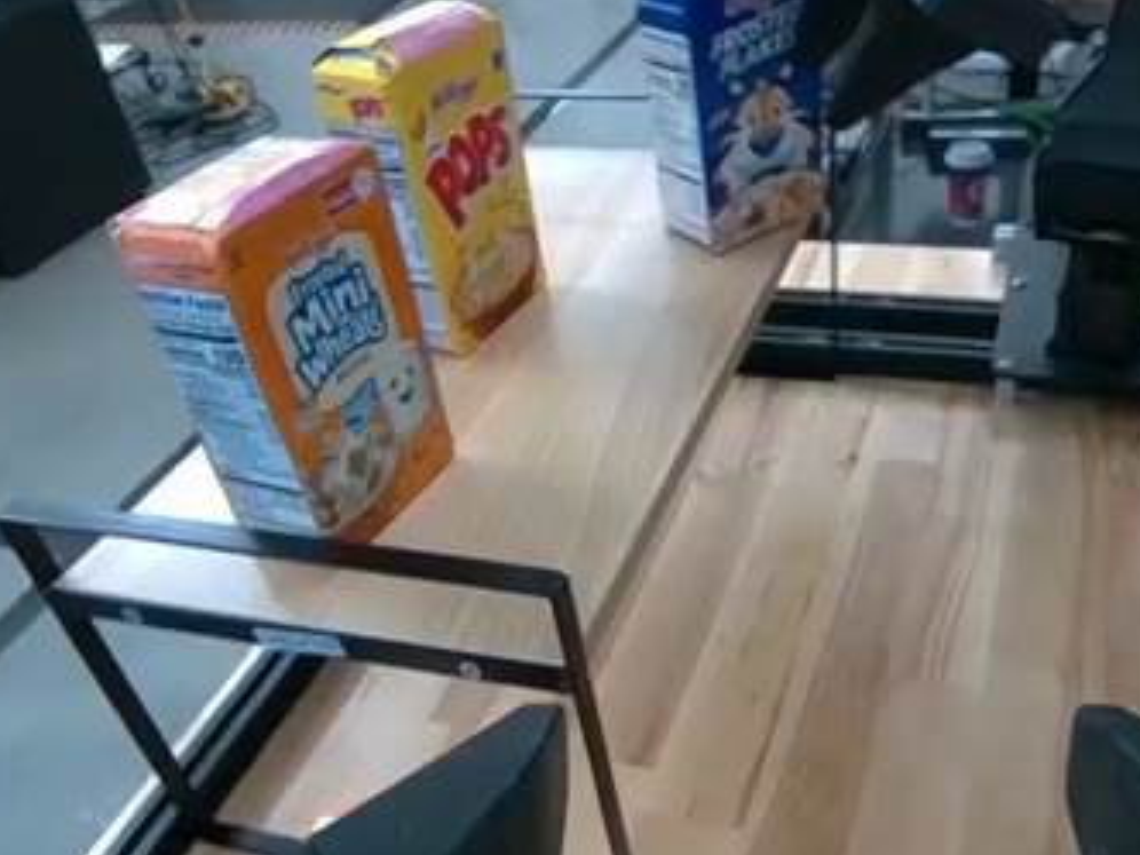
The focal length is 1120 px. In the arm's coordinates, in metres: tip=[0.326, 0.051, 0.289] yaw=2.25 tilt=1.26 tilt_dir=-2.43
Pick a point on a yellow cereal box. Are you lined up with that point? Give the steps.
Yellow cereal box: pixel (417, 77)
Going straight down, the gripper lands: below the picture
Offset right in the picture ≈ -0.132 m
Offset up in the picture ≈ 0.370 m
Picture right, in the arm's axes = (cos(yaw), sin(yaw)) = (cos(2.25), sin(2.25)) = (-0.628, 0.778)
Picture up, in the arm's axes = (-sin(yaw), cos(yaw)) = (-0.778, -0.628)
Move = offset right × picture right + offset up × picture up = -0.132 × (-0.628, 0.778) + 0.370 × (-0.778, -0.628) = (-0.205, -0.335) m
New position = tip + move = (0.326, 0.051) + (-0.205, -0.335) = (0.121, -0.284) m
Distance to move = √((-0.205)² + (-0.335)²) = 0.393 m
Lined up (within 0.02 m)? 0.393 ≥ 0.02, so no
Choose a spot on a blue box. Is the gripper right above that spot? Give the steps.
Blue box: pixel (736, 90)
Going straight down, the gripper lands: below the picture
Offset right in the picture ≈ -0.013 m
Offset up in the picture ≈ 0.447 m
Picture right, in the arm's axes = (cos(yaw), sin(yaw)) = (cos(2.25), sin(2.25)) = (-0.628, 0.778)
Picture up, in the arm's axes = (-sin(yaw), cos(yaw)) = (-0.778, -0.628)
Move = offset right × picture right + offset up × picture up = -0.013 × (-0.628, 0.778) + 0.447 × (-0.778, -0.628) = (-0.340, -0.291) m
New position = tip + move = (0.326, 0.051) + (-0.340, -0.291) = (-0.014, -0.240) m
Distance to move = √((-0.340)² + (-0.291)²) = 0.448 m
Lined up (within 0.02 m)? 0.448 ≥ 0.02, so no
